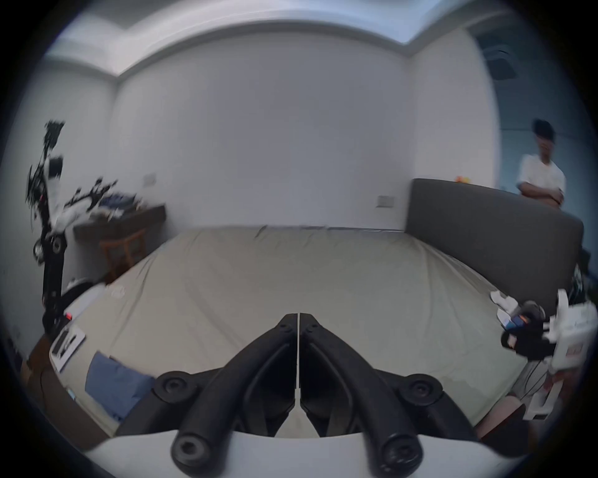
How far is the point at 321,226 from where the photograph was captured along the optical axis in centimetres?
144.9

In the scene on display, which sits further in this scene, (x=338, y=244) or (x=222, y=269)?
(x=338, y=244)

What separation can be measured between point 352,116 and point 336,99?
0.188 meters

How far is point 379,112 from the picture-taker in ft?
3.753

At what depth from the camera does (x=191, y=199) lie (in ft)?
4.260

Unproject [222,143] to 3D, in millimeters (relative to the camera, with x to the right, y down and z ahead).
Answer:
(-604, -758, 1173)

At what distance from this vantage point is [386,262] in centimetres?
89.2

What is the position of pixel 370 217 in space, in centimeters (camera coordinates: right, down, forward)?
(61.7, -19.7, 144.7)

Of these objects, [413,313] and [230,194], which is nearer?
[413,313]

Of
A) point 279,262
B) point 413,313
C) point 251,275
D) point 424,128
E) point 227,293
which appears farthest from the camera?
point 424,128

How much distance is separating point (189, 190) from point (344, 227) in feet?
4.448

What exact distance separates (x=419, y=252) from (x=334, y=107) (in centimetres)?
125.2

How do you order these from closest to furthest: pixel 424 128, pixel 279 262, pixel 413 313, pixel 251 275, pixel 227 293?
pixel 413 313
pixel 227 293
pixel 251 275
pixel 279 262
pixel 424 128

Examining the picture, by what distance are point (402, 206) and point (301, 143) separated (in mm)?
1043

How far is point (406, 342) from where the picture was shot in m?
0.389

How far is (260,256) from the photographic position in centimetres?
93.3

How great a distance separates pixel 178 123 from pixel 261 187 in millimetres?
981

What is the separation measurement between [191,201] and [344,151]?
1326 mm

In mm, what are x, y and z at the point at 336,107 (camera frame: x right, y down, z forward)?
(298, -1049, 1128)

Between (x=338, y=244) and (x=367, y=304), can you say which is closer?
(x=367, y=304)

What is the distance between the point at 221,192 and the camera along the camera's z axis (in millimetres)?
1303

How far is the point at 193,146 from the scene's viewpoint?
115.2 cm

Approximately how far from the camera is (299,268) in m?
0.824
